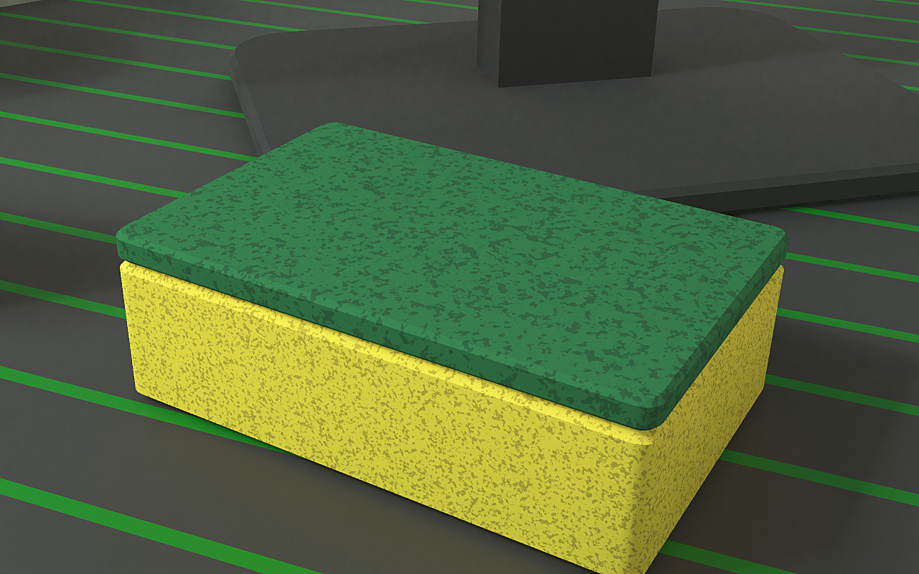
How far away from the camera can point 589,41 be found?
39.4 cm

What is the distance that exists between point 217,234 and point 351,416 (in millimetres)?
45

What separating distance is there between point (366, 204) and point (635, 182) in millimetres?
108

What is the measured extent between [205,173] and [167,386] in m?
0.125

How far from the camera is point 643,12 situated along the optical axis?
39.4 centimetres

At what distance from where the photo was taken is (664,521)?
0.203m

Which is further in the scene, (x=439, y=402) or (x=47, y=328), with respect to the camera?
(x=47, y=328)

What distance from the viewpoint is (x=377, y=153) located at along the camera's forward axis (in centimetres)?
26.6

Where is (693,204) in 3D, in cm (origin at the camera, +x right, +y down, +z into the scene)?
(6.4, -2.3, 32.6)

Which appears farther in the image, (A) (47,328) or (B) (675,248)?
(A) (47,328)

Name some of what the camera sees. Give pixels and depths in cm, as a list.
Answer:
- sponge [462, 333]: 19.8 cm

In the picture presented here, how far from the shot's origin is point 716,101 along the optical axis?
1.265ft

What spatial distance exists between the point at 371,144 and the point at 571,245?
65mm

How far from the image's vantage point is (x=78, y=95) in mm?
407

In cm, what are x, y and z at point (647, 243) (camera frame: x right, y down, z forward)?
(3.6, -0.8, 22.9)

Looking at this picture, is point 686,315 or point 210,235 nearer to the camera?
point 686,315

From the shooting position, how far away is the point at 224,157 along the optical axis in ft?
1.184

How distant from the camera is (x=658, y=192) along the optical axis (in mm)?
322
